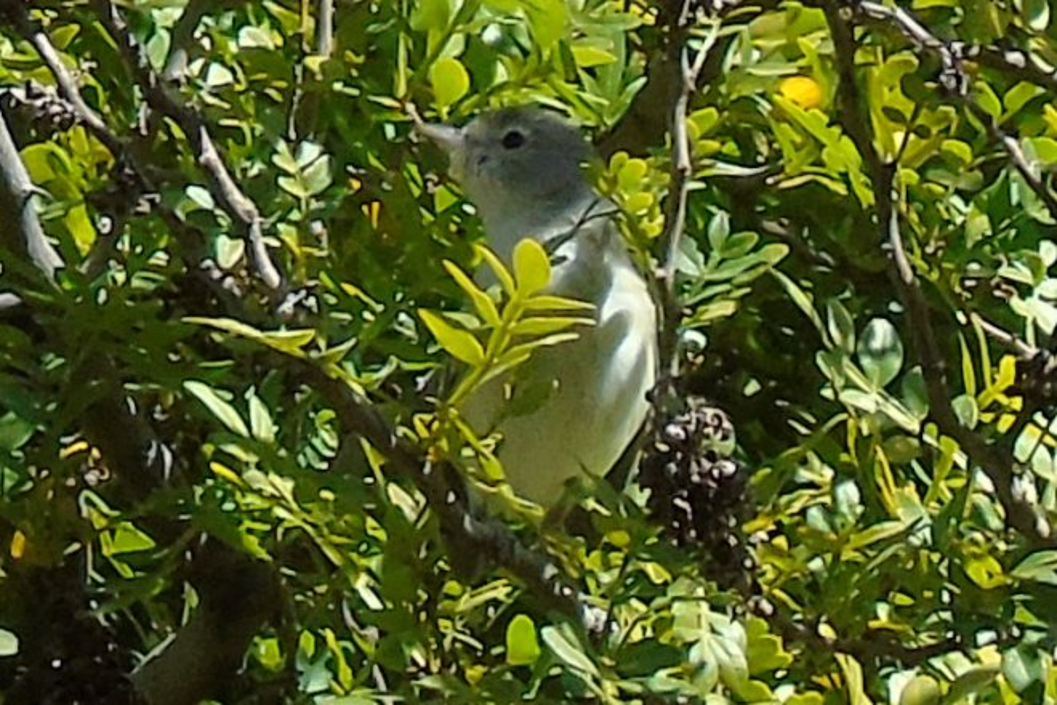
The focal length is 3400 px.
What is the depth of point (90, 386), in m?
0.608
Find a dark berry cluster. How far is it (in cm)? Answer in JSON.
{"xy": [699, 487], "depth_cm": 57.3}
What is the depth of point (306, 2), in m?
0.663
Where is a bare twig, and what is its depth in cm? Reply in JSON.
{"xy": [1004, 337], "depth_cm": 61.1}
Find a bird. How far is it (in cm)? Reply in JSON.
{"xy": [583, 269], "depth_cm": 73.8}
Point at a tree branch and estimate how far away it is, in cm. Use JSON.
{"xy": [452, 503], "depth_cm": 57.1}
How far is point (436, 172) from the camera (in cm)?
69.9
